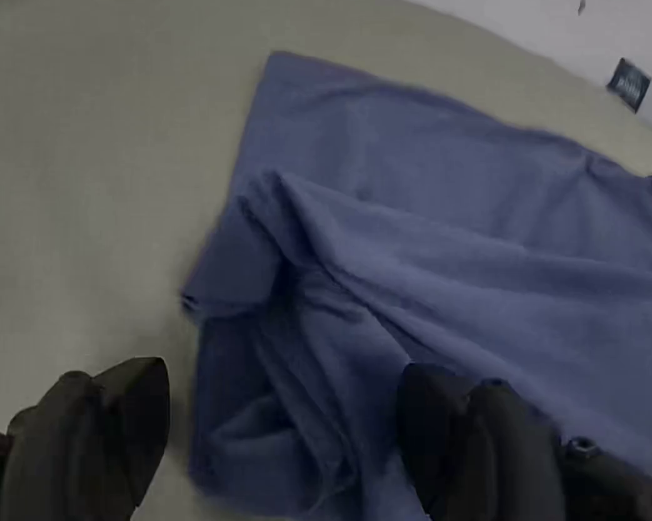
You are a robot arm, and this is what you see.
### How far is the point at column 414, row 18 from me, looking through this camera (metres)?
0.432 metres, roughly.

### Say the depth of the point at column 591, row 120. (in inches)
Somewhere near 15.1 inches.

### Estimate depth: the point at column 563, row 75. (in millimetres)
Around 497 millimetres.

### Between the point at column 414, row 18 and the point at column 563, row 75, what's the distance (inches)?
Around 12.3 inches.

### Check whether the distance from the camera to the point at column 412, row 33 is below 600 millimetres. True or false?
True.

